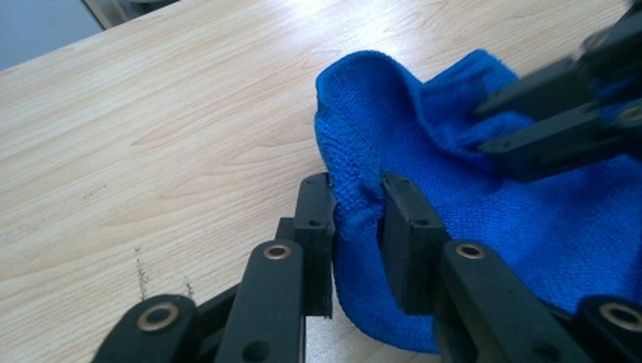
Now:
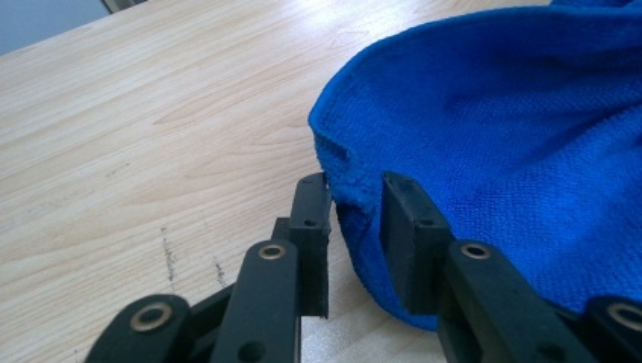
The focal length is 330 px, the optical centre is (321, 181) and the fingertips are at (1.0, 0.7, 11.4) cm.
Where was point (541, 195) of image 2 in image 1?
[486, 220]
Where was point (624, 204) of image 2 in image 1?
[564, 227]
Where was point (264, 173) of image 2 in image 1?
[235, 192]
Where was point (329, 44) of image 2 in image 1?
[302, 64]
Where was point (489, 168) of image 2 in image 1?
[442, 190]
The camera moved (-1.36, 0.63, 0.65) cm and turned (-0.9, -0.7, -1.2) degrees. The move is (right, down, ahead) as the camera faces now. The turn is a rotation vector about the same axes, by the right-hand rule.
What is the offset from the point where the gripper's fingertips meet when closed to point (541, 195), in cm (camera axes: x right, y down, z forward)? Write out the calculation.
Match in image 1: (486, 220)
Lens distortion: small
Corrected for the turn = (486, 220) rotated by (0.9, 0.7, 1.2) degrees = (490, 218)
Disparity in x = 490 - 541 = -51 px
Pixels from centre = 490 - 321 = 169 px
Depth = (focal length × move right - pixels from centre × move ahead) / disparity = (330 × (-1.36) - 169 × 0.65) / (-51) = (-448.8 - 109.85) / (-51) = -558.65 / (-51) = 11.0 cm
Right of the camera = (x - centre x) × depth / focal length = (541 - 321) × 11.0 / 330 = 7.3 cm
Down from the camera = (y - centre y) × depth / focal length = (195 - 181) × 11.0 / 330 = 0.5 cm
From the fingertips = (right, down, depth) - fingertips = (7.3, 0.5, 11.0) - (1.0, 0.7, 11.4) = (6.3, -0.2, -0.4) cm
Between the fingers? no
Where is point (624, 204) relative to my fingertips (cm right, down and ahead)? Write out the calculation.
Match in image 1: (564, 227)
Lens distortion: small
Corrected for the turn = (564, 227) rotated by (0.9, 0.7, 1.2) degrees = (569, 227)
Disparity in x = 569 - 624 = -55 px
Pixels from centre = 569 - 321 = 248 px
Depth = (focal length × move right - pixels from centre × move ahead) / disparity = (330 × (-1.36) - 248 × 0.65) / (-55) = (-448.8 - 161.2) / (-55) = -610 / (-55) = 11.1 cm
Right of the camera = (x - centre x) × depth / focal length = (624 - 321) × 11.1 / 330 = 10.2 cm
Down from the camera = (y - centre y) × depth / focal length = (204 - 181) × 11.1 / 330 = 0.8 cm
From the fingertips = (right, down, depth) - fingertips = (10.2, 0.8, 11.1) - (1.0, 0.7, 11.4) = (9.2, 0.1, -0.3) cm
Between the fingers? no
